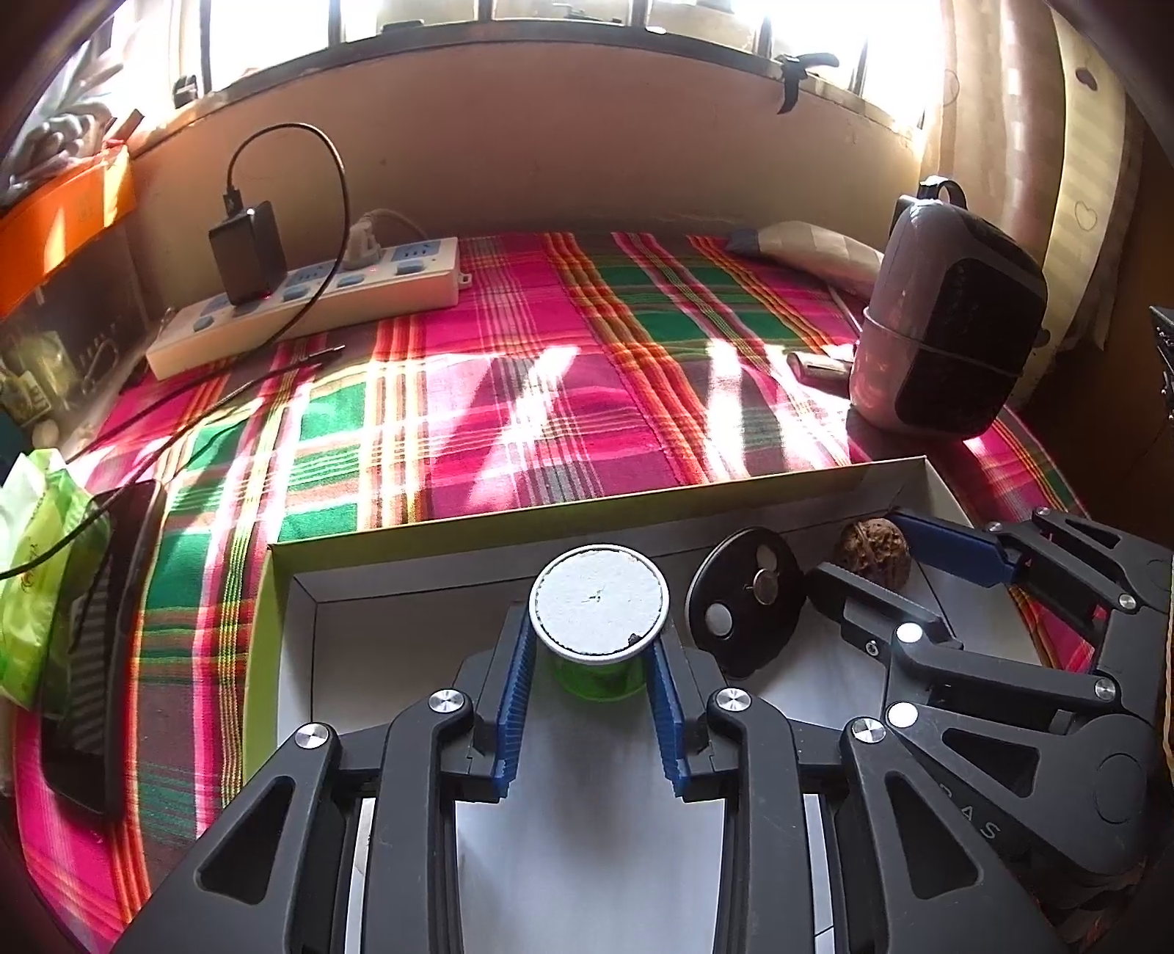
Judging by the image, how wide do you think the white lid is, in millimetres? 34 mm
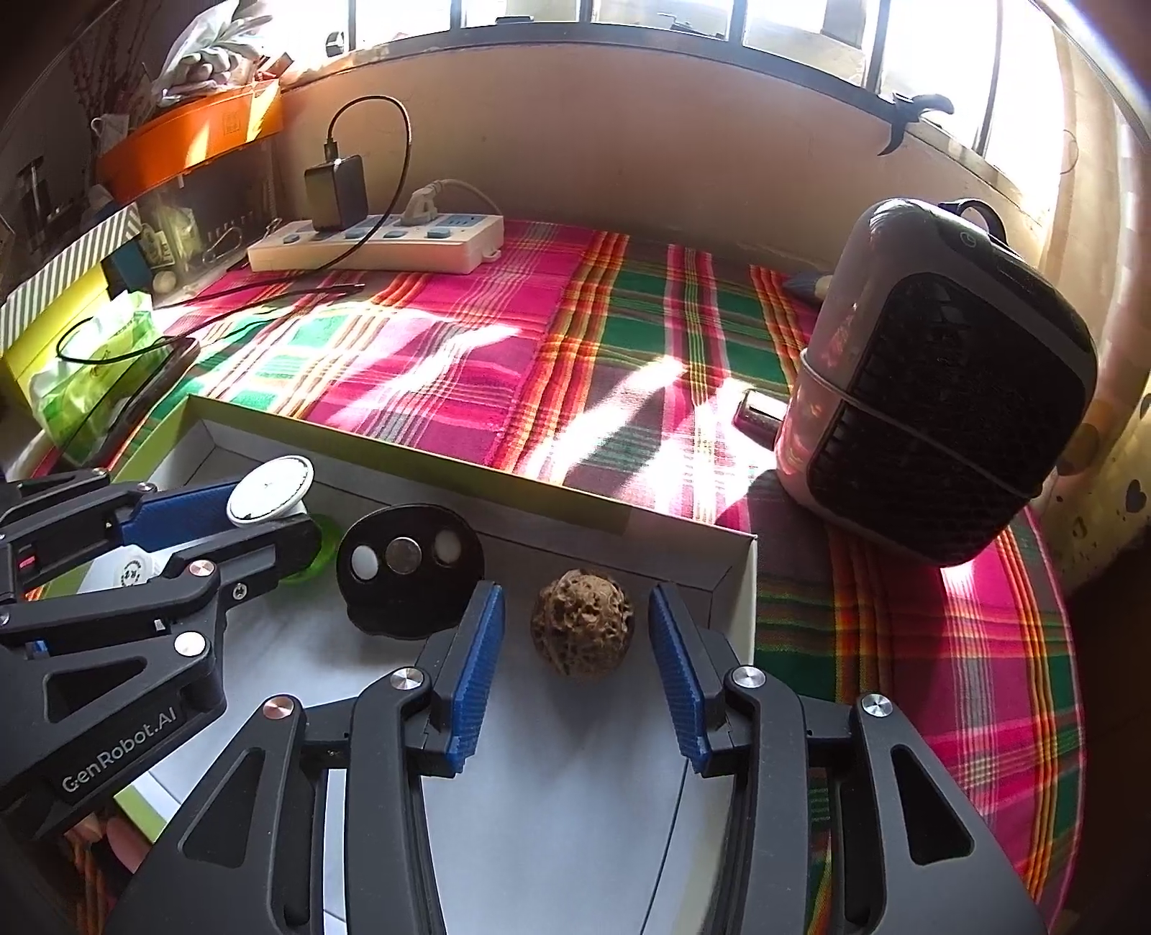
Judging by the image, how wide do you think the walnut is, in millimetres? 27 mm
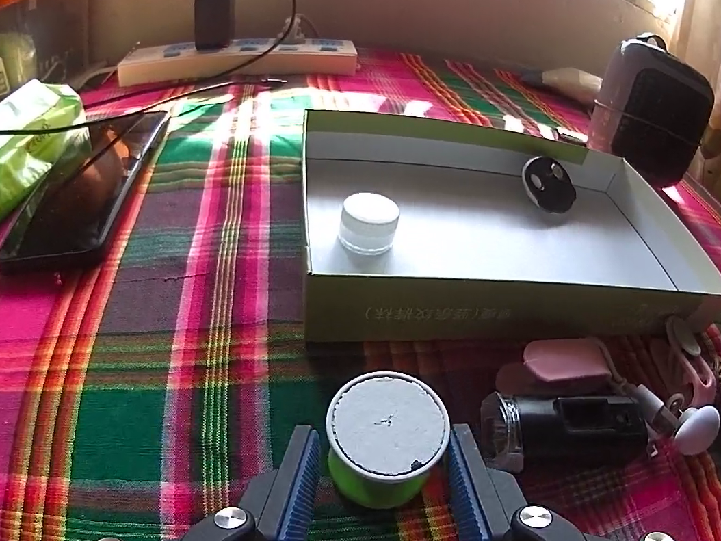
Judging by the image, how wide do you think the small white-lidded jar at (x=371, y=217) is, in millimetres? 25 mm
